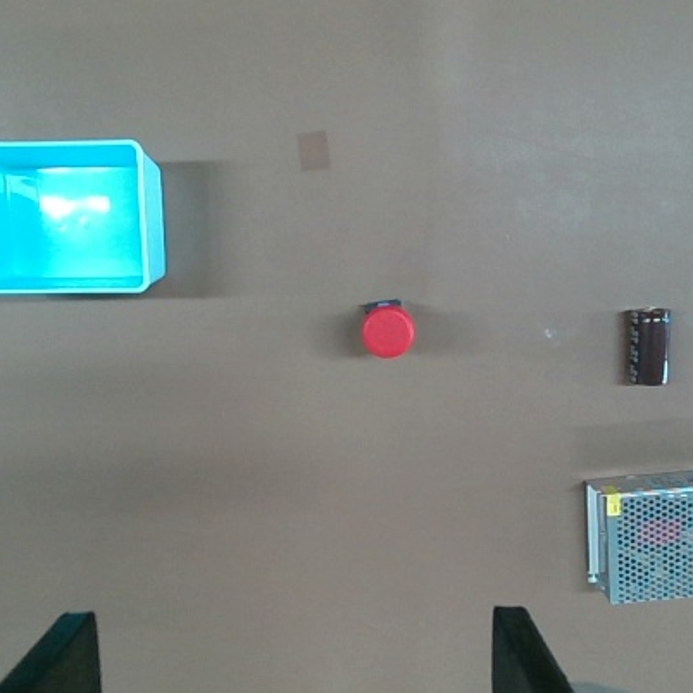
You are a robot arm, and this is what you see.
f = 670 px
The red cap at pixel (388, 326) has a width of 4 centimeters.
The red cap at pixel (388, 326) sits 49 centimeters from the camera.
